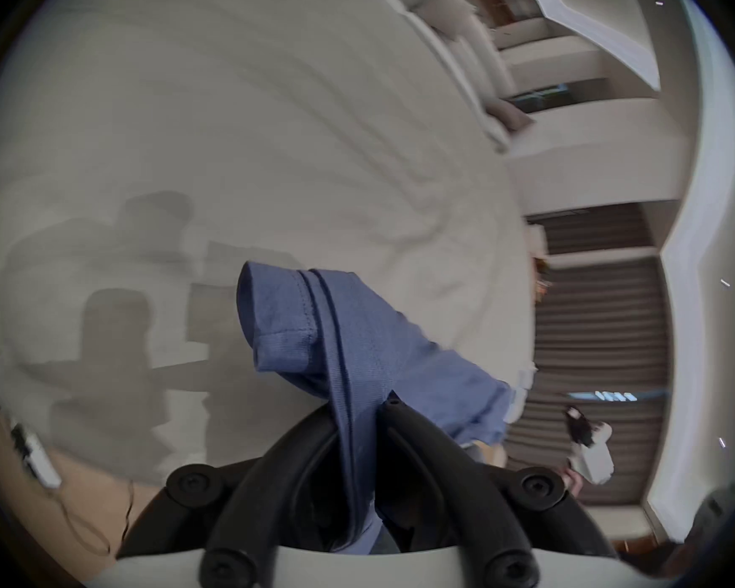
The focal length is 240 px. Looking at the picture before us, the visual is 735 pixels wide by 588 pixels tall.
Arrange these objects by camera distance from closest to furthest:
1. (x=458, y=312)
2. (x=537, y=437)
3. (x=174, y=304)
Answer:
(x=174, y=304) < (x=458, y=312) < (x=537, y=437)

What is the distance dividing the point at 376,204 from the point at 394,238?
0.042 meters

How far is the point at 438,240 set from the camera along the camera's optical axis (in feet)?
1.053

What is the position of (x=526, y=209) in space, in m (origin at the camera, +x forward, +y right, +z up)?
(2.035, 1.657, 0.870)

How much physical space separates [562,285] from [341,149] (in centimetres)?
373.0

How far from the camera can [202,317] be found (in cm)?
12.6

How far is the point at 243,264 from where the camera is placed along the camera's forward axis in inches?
5.72

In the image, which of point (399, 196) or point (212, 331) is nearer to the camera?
point (212, 331)

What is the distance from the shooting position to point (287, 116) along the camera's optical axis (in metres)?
0.165

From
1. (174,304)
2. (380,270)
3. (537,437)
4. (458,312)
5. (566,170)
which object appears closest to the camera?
(174,304)

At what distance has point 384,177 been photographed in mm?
252

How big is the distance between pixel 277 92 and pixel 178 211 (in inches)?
5.65

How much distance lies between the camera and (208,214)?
0.419 ft

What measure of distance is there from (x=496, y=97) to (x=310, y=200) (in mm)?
2538

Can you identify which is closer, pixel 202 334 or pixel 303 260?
pixel 202 334

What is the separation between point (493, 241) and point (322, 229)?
0.470m

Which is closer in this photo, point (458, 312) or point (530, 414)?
point (458, 312)

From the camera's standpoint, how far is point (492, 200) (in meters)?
0.559

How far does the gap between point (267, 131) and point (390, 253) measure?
16.6cm

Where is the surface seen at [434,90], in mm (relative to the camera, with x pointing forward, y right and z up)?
(409, 156, 472)

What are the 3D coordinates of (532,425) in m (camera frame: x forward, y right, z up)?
(2.288, 2.104, -1.702)

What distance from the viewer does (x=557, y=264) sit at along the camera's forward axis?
2.824 meters

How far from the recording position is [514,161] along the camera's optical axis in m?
1.568
